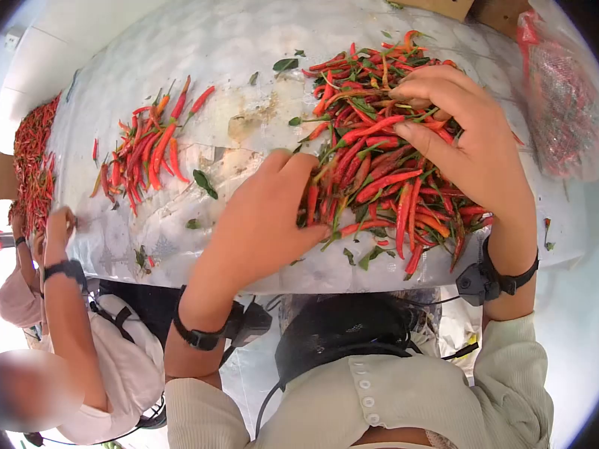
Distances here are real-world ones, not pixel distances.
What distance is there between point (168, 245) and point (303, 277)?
0.628 feet

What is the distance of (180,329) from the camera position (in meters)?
0.192

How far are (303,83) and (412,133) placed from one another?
172 mm

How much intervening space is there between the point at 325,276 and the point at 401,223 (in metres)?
0.101

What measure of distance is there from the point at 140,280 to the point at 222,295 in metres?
0.228

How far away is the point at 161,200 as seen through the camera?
286mm

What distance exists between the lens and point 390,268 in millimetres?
240

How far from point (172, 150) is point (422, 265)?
35.5cm

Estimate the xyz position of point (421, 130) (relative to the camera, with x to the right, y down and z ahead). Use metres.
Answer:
(0.092, -0.071, 0.145)

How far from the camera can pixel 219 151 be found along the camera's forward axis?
271mm

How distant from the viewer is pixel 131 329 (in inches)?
17.02

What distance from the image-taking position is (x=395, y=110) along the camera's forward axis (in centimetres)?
21.5

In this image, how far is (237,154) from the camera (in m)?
0.268

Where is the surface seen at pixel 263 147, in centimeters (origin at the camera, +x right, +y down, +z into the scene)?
(-4.2, -9.2, 26.1)

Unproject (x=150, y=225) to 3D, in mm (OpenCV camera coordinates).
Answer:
(-221, 0, 290)

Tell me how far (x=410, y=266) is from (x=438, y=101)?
0.174 m

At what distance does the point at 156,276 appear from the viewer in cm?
28.7

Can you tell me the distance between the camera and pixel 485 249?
19.9 centimetres
